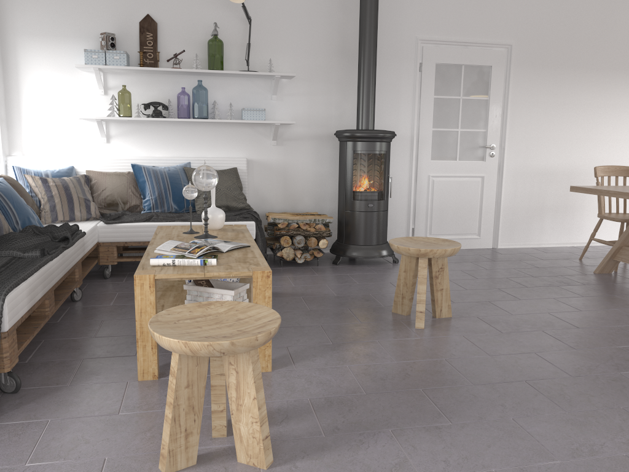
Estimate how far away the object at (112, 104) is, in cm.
463.2
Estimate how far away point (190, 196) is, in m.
3.39
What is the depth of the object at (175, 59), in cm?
469.7
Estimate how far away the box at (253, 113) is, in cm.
490.1
